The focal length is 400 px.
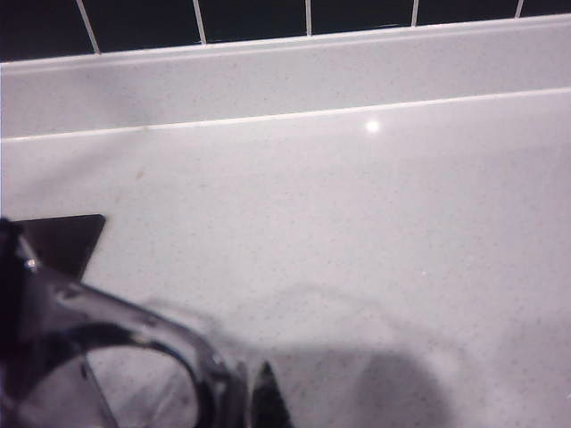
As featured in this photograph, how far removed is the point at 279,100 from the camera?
1.036 feet

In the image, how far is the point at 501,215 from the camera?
221mm

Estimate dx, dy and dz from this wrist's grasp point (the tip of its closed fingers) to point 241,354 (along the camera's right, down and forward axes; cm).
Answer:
(-1.1, 2.0, 6.9)

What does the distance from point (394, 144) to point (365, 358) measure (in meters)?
0.169

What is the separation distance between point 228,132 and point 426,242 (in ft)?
0.569

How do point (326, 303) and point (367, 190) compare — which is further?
point (367, 190)

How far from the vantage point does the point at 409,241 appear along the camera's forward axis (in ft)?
0.688

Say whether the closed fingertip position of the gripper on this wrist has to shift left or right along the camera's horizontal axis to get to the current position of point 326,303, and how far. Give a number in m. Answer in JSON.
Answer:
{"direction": "right", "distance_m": 0.025}

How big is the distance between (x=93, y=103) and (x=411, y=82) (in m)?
0.243

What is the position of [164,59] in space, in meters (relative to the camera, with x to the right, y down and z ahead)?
(-0.090, -0.110, 0.291)

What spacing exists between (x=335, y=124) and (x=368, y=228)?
12.1 cm

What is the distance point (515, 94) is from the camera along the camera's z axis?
328 mm

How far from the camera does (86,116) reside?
1.024 ft

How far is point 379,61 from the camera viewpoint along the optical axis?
302mm

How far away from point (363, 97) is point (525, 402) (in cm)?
23.8

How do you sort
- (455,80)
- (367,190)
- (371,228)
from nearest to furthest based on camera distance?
(371,228) < (367,190) < (455,80)

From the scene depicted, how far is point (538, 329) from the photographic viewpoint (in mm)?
166

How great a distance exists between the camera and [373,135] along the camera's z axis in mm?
295

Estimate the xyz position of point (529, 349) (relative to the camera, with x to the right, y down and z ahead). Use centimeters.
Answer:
(9.4, 5.3, 16.0)

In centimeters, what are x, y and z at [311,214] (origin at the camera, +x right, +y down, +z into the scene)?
(1.2, 0.1, 23.1)

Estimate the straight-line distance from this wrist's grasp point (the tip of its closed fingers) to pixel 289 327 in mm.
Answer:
78

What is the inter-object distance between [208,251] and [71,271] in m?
0.066

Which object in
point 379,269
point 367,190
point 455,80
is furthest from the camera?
point 455,80

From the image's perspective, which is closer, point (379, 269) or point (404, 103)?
point (379, 269)

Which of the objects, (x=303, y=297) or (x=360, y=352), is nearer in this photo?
(x=360, y=352)

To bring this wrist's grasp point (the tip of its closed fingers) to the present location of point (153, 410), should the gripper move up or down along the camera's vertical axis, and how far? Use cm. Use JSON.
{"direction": "down", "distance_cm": 3.3}

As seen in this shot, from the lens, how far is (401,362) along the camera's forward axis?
0.519 ft
